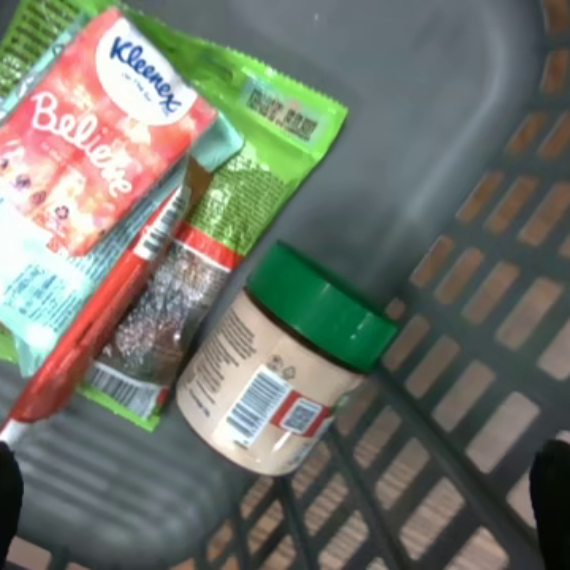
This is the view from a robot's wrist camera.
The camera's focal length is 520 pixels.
Which side edge, right or left, would the basket located at x=547, y=181 leave the frame through if it took the shortest horizontal path out?
a. left
b. right
Answer:
b. right
Is the basket located at x=547, y=181 most distant from the right or left edge of the photo?
a. right
b. left
Answer:
b. left
